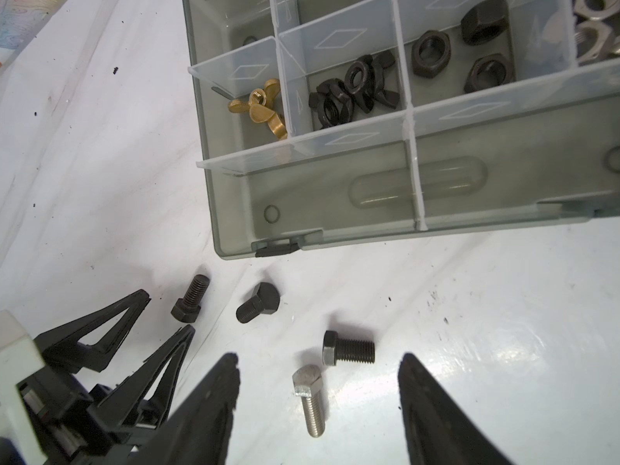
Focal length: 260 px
Which of the silver screw at x=306, y=378 and the grey organizer box at x=490, y=159 is the more distant one from the gripper's fingertips?
The grey organizer box.

Horizontally, relative to the grey organizer box at x=490, y=159, is the black screw at x=187, y=308 left or right in the picture?
Left.

